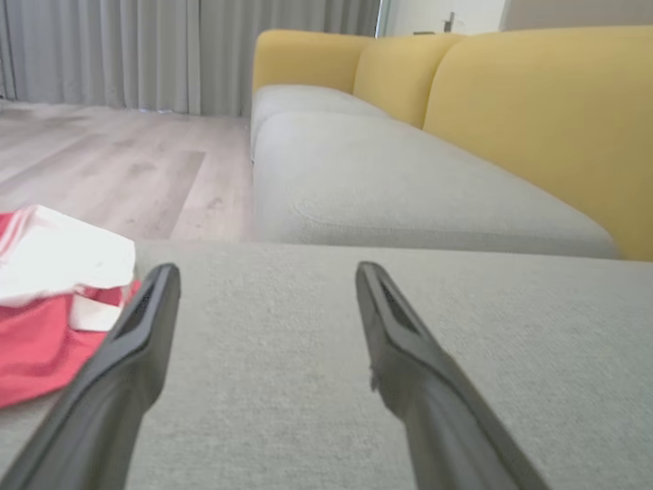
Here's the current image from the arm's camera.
camera range to pixel (129,124) - 2.833 metres
pixel (86,144) camera depth - 2.245 metres
depth excess of pixel (204,324) over pixel (574,450) - 0.049 metres
closer to viewer pixel (401,170) vs pixel (221,85) - pixel (401,170)
pixel (641,399) depth - 0.295 metres
